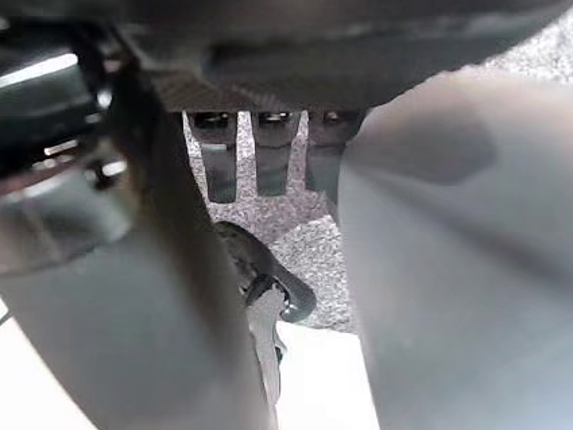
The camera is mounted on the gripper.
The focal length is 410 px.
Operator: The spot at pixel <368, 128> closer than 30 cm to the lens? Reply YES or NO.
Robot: YES
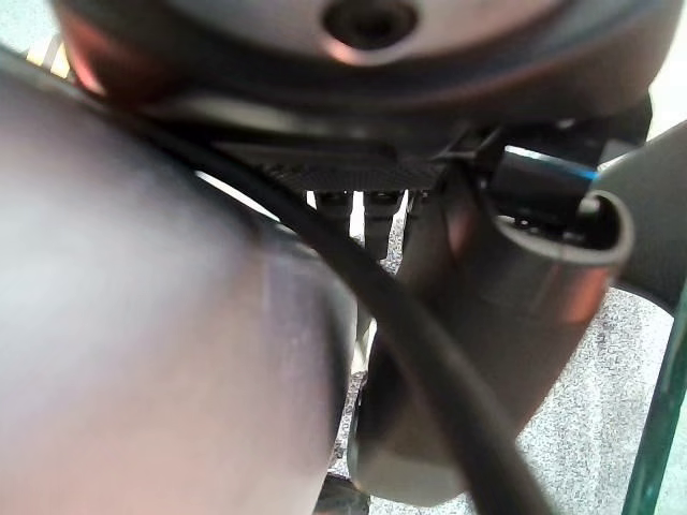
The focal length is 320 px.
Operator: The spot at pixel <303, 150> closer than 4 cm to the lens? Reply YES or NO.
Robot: NO
